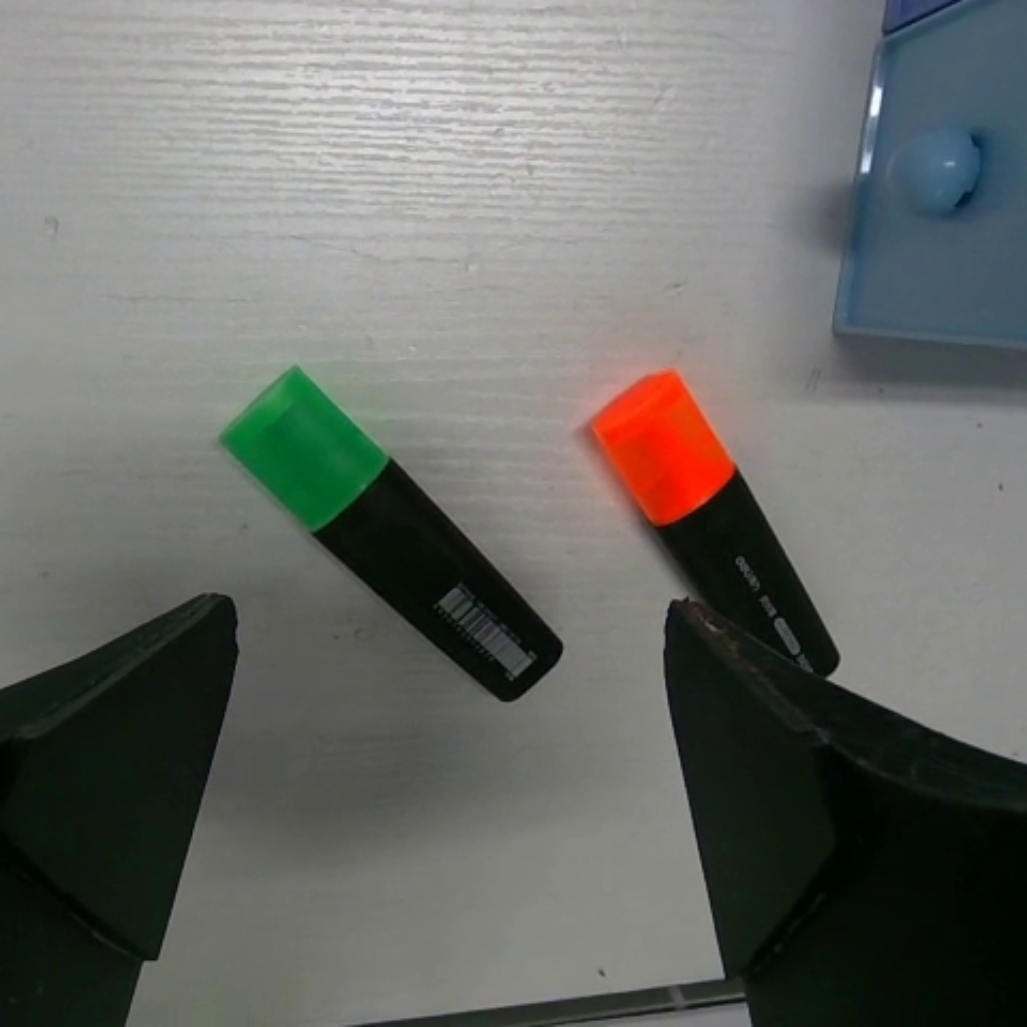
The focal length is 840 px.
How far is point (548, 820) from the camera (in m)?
0.255
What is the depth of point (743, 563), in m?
0.226
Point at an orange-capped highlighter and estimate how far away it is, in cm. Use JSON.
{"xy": [711, 525], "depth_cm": 22.1}
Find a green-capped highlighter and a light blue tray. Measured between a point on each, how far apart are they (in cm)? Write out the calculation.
Green-capped highlighter: pixel (386, 535), depth ≈ 20.7 cm
Light blue tray: pixel (963, 236), depth ≈ 18.3 cm
Gap in the image plane ≈ 14.5 cm
Depth gap = 20.7 − 18.3 = 2.4 cm
Total distance = √(gap in the image plane² + depth gap²) = √(14.5² + 2.4²) = 14.7 cm
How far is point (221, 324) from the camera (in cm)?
20.2
